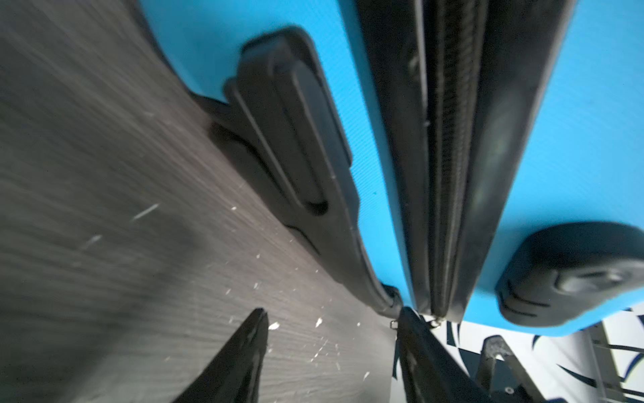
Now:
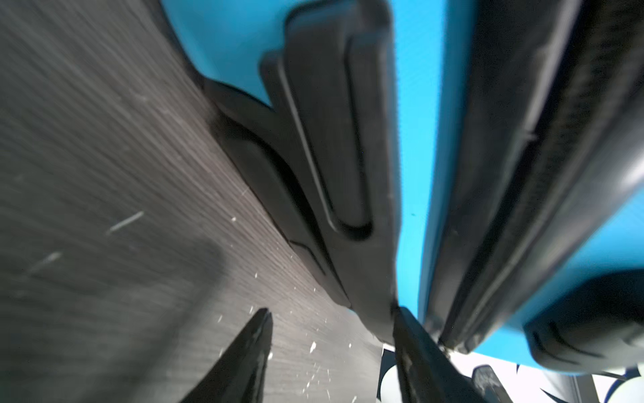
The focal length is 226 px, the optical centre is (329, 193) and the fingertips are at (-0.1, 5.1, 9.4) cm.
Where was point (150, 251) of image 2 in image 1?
[166, 235]
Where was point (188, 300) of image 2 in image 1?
[199, 274]
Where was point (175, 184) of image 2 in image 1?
[181, 181]
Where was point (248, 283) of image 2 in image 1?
[251, 263]
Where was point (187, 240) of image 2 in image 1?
[194, 226]
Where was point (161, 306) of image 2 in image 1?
[177, 278]
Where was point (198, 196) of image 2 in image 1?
[201, 189]
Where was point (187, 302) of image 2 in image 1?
[198, 275]
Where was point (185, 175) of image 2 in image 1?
[189, 173]
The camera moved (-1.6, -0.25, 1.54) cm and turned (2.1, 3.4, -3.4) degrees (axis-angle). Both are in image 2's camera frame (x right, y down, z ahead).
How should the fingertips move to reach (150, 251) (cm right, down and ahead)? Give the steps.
In image 1: (166, 235)
Lens distortion: small
Corrected for the turn = (166, 235) rotated by (-2.1, -3.4, 3.4) degrees = (141, 235)
Parallax in y = 235 - 251 = -16 px
Pixels from centre = 235 - 193 = 42 px
Depth = (focal length × move down - pixels from centre × move ahead) / parallax = (226 × (-0.25) - 42 × 1.54) / (-16) = (-56.5 - 64.68) / (-16) = -121.18 / (-16) = 7.6 cm
Right of the camera = (x - centre x) × depth / focal length = (150 - 329) × 7.6 / 226 = -6.0 cm
Down from the camera = (y - centre y) × depth / focal length = (251 - 193) × 7.6 / 226 = 2.0 cm
Offset = (right, down, depth) - fingertips = (-6.0, 2.0, 7.6) - (-0.1, 5.1, 9.4) = (-5.9, -3.1, -1.8) cm
Would closing now pinch that exact spot? no
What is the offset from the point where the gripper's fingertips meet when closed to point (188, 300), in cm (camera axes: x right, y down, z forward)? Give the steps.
In image 1: (199, 274)
Lens distortion: small
Corrected for the turn = (199, 274) rotated by (-2.1, -3.4, 3.4) degrees = (173, 278)
Parallax in y = 278 - 300 = -22 px
Pixels from centre = 278 - 193 = 85 px
Depth = (focal length × move down - pixels from centre × move ahead) / parallax = (226 × (-0.25) - 85 × 1.54) / (-22) = (-56.5 - 130.9) / (-22) = -187.4 / (-22) = 8.5 cm
Right of the camera ≈ -5.4 cm
Down from the camera ≈ 3.8 cm
Offset = (right, down, depth) - fingertips = (-5.4, 3.8, 8.5) - (-0.1, 5.1, 9.4) = (-5.3, -1.3, -0.9) cm
Would closing now pinch that exact spot? no
